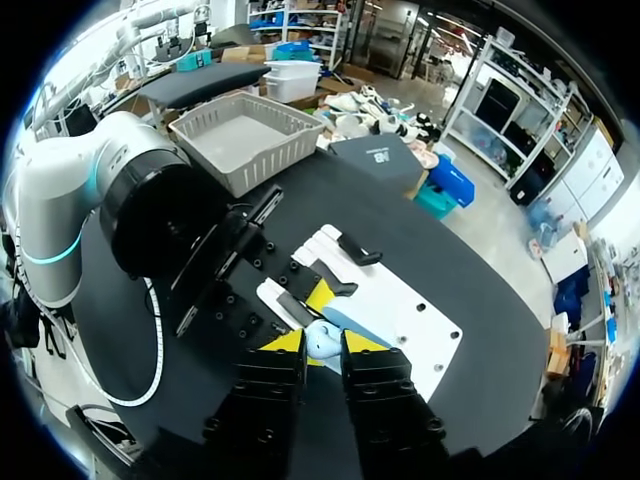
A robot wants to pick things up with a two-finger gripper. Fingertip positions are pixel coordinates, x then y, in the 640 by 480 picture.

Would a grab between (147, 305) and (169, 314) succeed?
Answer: Yes

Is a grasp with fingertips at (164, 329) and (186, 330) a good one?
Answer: No

